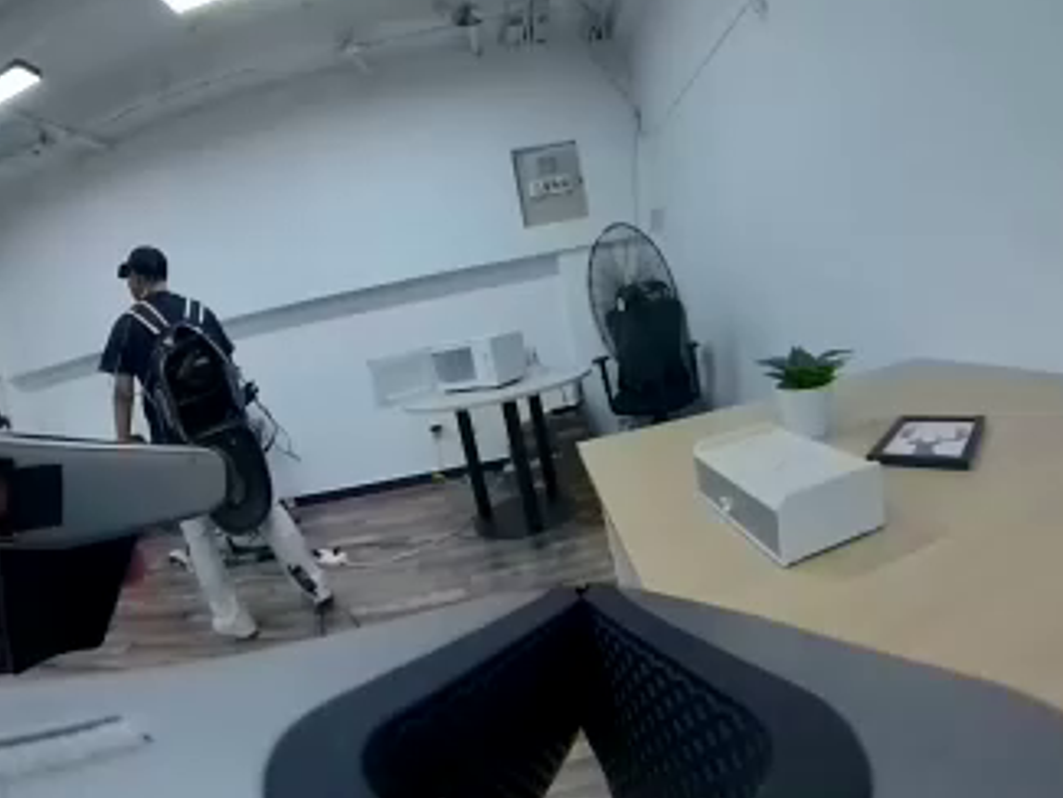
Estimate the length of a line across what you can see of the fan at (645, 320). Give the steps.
Real size ≈ 48.9 cm
Opposite edges: (599, 326), (683, 317)
Size in pixels = √((683 − 599)² + (326 − 317)²) = 84 px
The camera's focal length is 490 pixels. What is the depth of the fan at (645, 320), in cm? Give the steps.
Depth = focal length × real size / size in pixels = 490 × 48.9 / 84 = 285.2 cm
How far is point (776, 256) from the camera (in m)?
1.993
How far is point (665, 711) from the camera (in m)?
0.069
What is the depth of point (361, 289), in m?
3.281
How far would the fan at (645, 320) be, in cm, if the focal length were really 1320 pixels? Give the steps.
Depth = focal length × real size / size in pixels = 1320 × 48.9 / 84 = 768.4 cm
